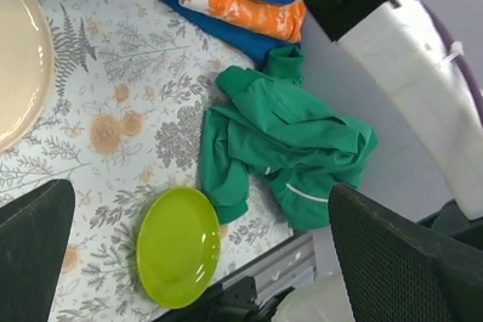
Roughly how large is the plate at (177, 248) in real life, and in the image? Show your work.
Physical span: about 14.9 cm
Edges: (179, 188), (179, 308)
Span in the image = 308 - 188 = 120 px
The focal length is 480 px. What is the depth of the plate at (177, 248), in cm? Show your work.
Distance from the camera = focal length * physical span / span in the image = 480 * 14.9 / 120 = 59.6 cm
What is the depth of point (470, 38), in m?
0.664
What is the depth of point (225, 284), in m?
0.690
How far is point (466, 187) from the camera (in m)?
0.367
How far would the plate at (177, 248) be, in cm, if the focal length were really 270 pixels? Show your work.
Distance from the camera = focal length * physical span / span in the image = 270 * 14.9 / 120 = 33.5 cm
